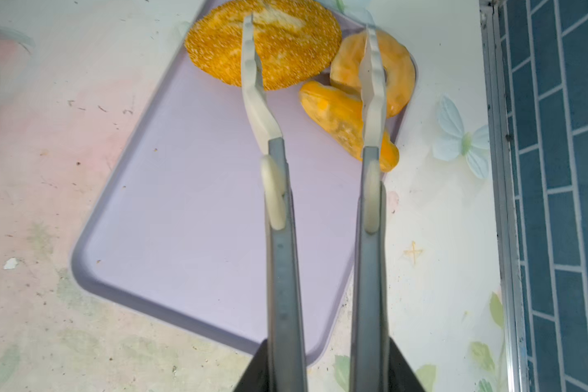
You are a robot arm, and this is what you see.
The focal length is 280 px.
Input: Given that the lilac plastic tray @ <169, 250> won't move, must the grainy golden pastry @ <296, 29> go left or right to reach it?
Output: Left
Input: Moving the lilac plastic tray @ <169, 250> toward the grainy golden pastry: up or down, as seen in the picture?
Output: Up
